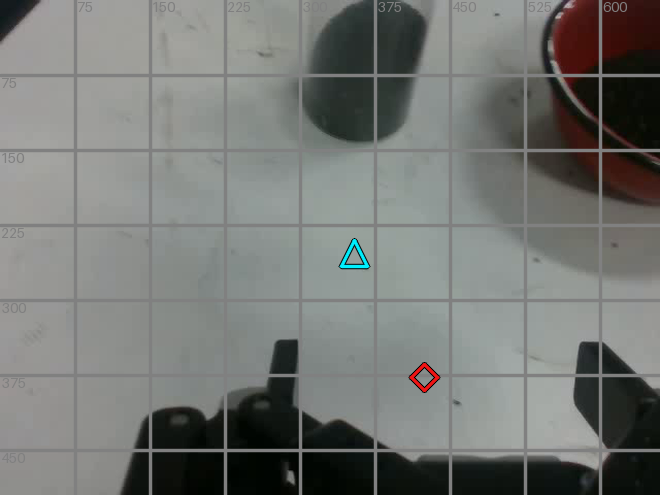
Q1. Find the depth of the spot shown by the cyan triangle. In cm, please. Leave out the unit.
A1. 32.8

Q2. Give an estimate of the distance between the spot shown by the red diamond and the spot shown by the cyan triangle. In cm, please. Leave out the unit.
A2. 7.4

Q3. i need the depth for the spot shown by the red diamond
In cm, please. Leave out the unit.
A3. 29.4

